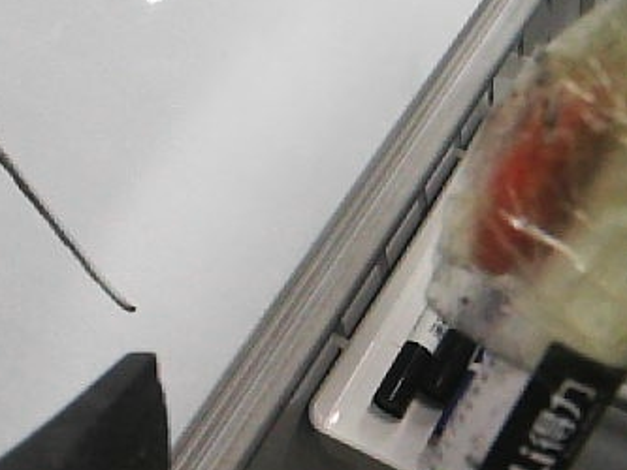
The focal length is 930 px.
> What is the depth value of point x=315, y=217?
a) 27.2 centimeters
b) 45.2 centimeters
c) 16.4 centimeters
a
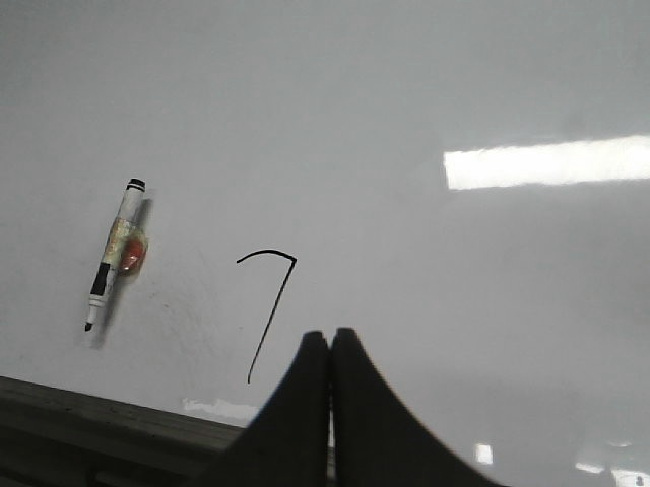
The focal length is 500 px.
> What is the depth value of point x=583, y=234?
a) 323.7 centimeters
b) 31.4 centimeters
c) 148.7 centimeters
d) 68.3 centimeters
b
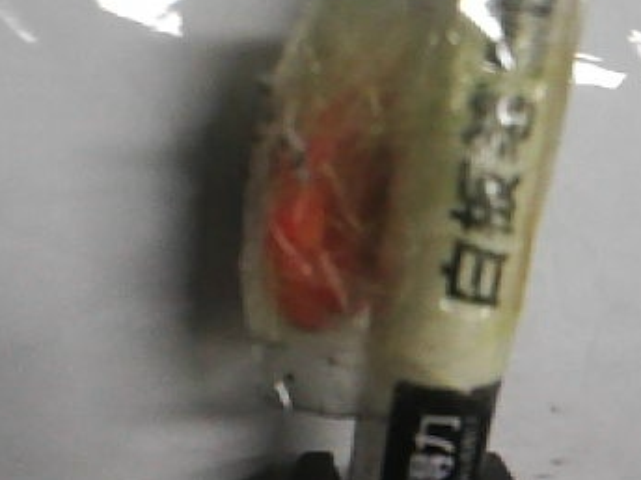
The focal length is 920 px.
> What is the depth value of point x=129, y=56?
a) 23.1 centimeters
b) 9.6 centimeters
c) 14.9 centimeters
b
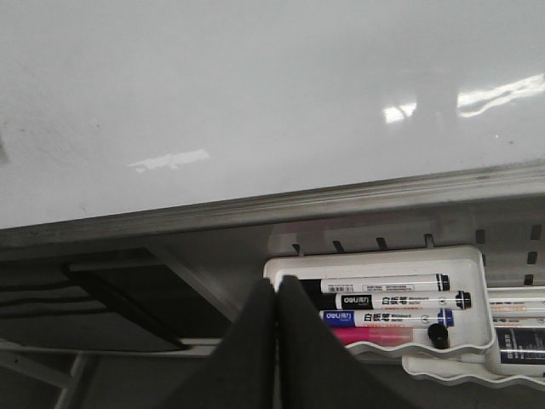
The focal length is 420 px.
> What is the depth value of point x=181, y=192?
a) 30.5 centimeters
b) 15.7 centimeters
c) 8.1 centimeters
a
